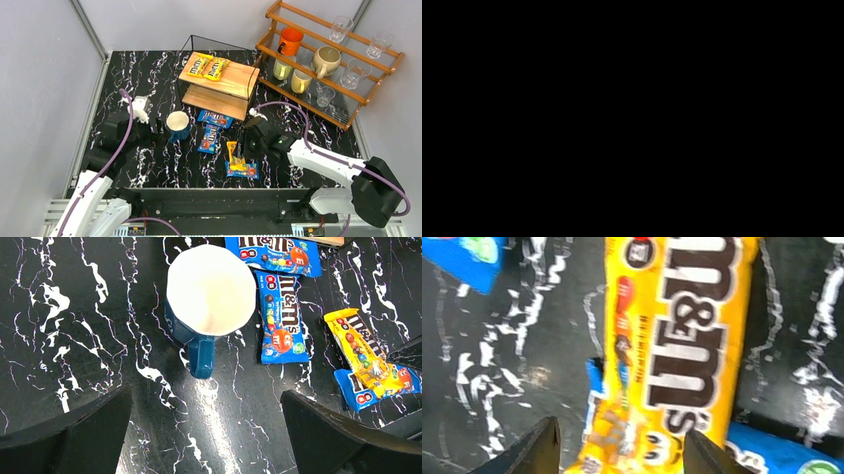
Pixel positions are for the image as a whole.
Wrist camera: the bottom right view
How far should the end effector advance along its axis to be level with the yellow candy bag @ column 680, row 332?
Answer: ~4.0 centimetres
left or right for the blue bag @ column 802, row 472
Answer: Right
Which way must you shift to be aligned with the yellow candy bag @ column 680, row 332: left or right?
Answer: Right
